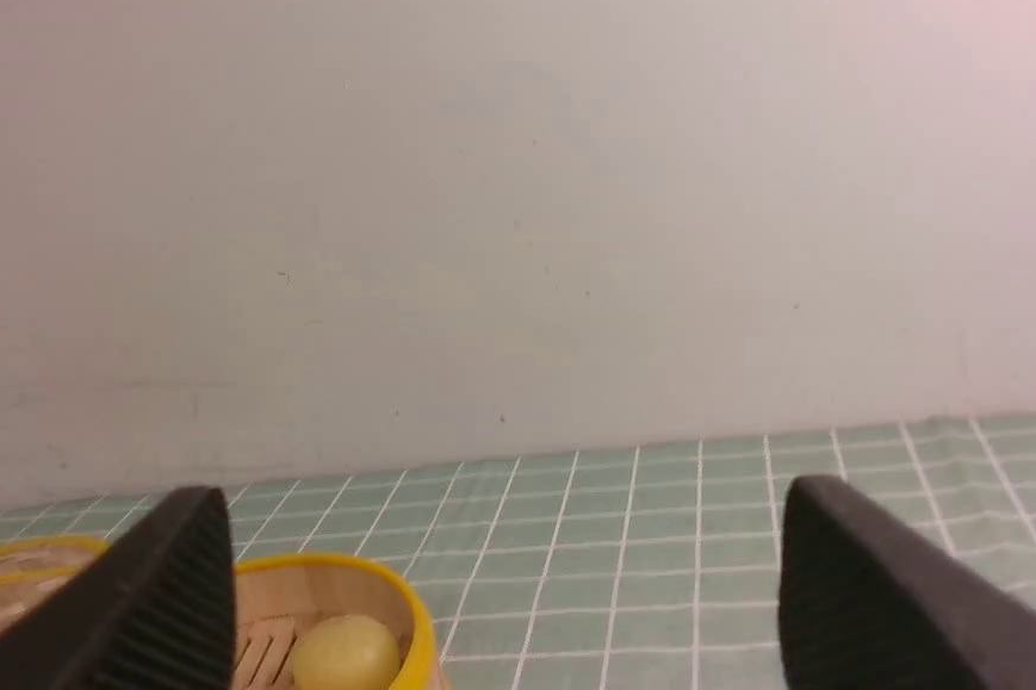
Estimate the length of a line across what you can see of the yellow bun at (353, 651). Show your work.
Physical size ≈ 5.5 cm
Endpoints: (292, 651), (398, 651)
Apparent size = 398 − 292 = 106 px
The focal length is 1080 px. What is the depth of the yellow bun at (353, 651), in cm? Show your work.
Depth = focal length × physical size ÷ apparent size = 1080 × 5.5 ÷ 106 = 56.0 cm
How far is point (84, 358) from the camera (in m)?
0.940
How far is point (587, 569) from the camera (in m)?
0.696
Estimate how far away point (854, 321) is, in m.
0.787
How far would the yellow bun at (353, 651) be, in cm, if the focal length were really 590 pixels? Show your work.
Depth = focal length × physical size ÷ apparent size = 590 × 5.5 ÷ 106 = 30.6 cm
